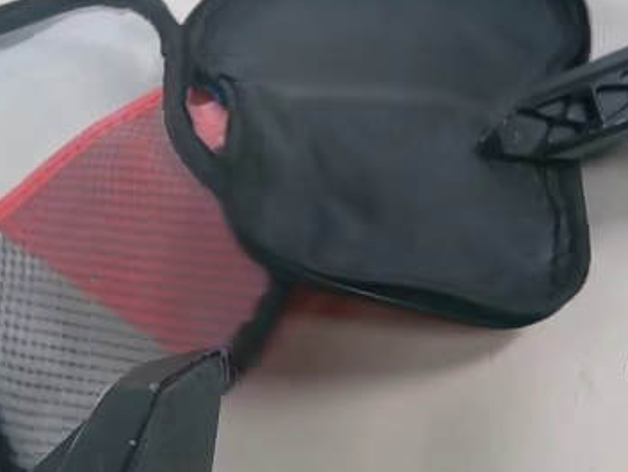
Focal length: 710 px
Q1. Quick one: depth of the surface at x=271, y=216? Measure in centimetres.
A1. 19.4

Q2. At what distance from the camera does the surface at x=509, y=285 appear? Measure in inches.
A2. 7.8

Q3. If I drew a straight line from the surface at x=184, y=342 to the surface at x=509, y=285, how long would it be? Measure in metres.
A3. 0.093

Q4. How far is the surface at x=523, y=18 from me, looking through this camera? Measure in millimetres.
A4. 272

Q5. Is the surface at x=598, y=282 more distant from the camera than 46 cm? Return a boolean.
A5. False

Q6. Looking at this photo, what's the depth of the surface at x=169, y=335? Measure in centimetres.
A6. 19.6

